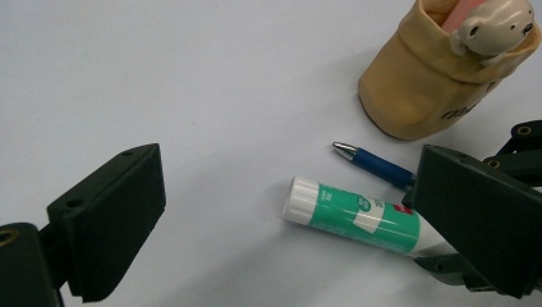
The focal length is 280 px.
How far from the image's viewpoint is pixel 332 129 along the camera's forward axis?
203 millimetres

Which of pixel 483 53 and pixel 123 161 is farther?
pixel 483 53

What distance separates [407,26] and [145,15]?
20.8cm

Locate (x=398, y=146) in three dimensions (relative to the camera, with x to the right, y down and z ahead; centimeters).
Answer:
(9.3, -0.5, 20.3)

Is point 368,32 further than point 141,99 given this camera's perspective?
Yes

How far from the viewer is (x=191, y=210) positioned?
0.522 feet

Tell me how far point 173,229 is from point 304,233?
0.074 metres

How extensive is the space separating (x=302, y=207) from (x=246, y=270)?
4.5 cm

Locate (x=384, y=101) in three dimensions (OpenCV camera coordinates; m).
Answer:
(0.078, -0.036, 0.190)

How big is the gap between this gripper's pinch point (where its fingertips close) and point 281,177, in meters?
0.067

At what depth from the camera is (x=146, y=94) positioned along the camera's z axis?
196 millimetres

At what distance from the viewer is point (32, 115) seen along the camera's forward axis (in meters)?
0.176

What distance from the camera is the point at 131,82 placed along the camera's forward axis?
20.0 centimetres

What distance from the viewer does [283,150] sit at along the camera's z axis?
188 millimetres

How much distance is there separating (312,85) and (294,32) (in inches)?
2.56

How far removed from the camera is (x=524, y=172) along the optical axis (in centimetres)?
13.3

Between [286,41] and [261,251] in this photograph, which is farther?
[286,41]

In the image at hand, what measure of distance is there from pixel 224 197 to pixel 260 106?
0.246 ft

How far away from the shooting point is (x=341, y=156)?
0.192 m

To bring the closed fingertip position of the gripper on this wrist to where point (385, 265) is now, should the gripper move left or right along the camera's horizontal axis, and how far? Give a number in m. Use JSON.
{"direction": "right", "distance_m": 0.056}

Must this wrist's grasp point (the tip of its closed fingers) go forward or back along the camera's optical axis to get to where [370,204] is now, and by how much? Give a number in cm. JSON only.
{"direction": "forward", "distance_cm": 3.8}

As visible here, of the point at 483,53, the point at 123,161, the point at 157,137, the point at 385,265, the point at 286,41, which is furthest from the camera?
the point at 286,41

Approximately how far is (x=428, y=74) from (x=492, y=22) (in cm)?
4.0

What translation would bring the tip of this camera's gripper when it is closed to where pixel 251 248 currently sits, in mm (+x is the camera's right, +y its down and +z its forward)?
(-21, 50, 41)

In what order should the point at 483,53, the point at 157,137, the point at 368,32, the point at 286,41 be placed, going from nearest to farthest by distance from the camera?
the point at 483,53 < the point at 157,137 < the point at 286,41 < the point at 368,32

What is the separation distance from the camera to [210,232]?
15.4 cm

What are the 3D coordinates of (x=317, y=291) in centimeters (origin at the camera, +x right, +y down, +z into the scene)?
(2.5, 7.3, 14.6)
